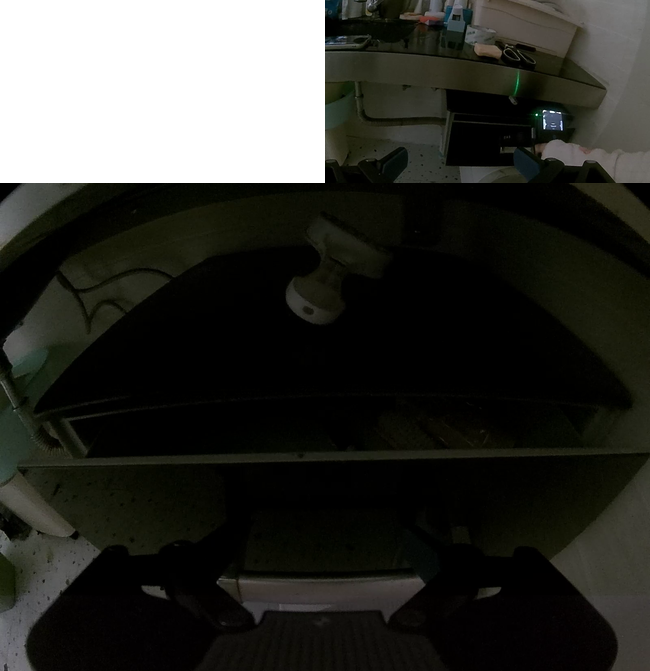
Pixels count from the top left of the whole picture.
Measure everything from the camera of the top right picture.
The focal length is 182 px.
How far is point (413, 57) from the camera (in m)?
0.339
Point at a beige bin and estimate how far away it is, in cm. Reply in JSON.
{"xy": [520, 14], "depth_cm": 49.4}
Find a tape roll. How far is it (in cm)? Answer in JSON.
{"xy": [481, 34], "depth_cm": 43.4}
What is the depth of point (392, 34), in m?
0.446
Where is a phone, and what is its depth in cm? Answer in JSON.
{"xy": [336, 42], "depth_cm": 32.1}
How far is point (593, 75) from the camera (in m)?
0.498
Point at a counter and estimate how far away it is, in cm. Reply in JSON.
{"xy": [412, 65], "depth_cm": 34.9}
